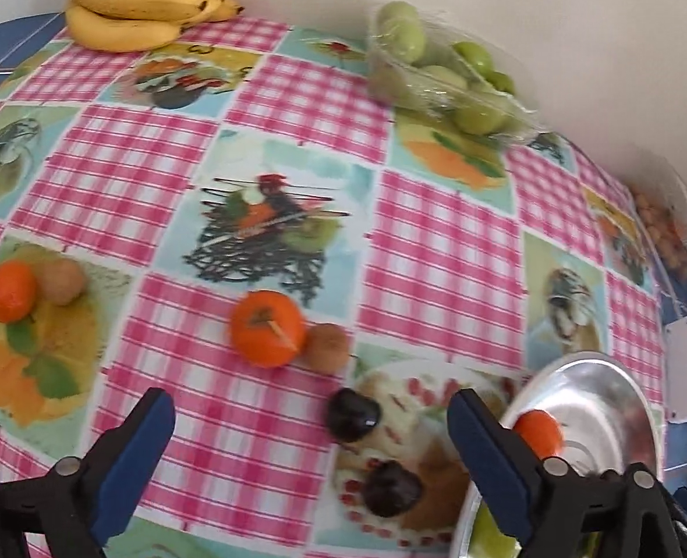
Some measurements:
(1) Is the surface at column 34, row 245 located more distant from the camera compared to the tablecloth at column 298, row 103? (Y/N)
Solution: N
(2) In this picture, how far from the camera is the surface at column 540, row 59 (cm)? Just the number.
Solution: 31.4
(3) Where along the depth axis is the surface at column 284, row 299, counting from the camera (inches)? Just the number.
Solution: 6.6
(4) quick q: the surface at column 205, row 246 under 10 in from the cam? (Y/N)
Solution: Y
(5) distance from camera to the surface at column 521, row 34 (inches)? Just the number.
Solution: 11.7
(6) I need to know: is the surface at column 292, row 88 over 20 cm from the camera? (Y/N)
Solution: Y
